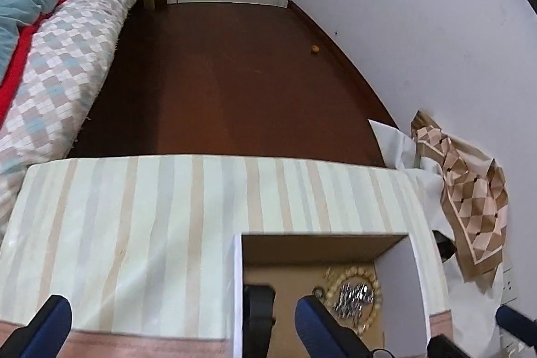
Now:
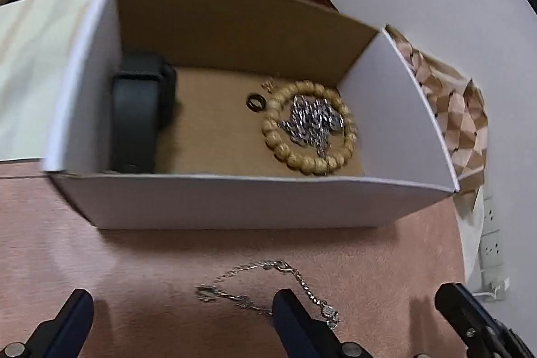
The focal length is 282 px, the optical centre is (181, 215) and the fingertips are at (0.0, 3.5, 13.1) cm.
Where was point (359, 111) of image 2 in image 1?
[385, 287]
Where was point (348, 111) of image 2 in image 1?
[378, 285]
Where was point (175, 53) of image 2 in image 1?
[269, 260]
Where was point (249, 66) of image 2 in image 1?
[316, 263]
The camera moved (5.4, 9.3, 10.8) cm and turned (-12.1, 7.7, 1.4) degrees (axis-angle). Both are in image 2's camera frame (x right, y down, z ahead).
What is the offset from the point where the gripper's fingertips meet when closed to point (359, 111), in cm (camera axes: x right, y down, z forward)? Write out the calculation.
In image 1: (385, 287)
Lens distortion: too large to triangulate
Estimated depth ≈ 16.6 cm
Right of the camera ≈ 13.0 cm
Down from the camera ≈ -7.6 cm
From the fingertips = (right, down, depth) - fingertips = (13.0, -7.6, 16.6) - (0.0, 3.5, 13.1) = (13.0, -11.1, 3.5) cm
Between the fingers? no
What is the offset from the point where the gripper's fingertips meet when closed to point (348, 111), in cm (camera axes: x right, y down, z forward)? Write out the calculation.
In image 1: (378, 285)
Lens distortion: too large to triangulate
Estimated depth ≈ 17.3 cm
Right of the camera ≈ 12.4 cm
Down from the camera ≈ -7.8 cm
From the fingertips = (right, down, depth) - fingertips = (12.4, -7.8, 17.3) - (0.0, 3.5, 13.1) = (12.4, -11.3, 4.2) cm
Between the fingers? no
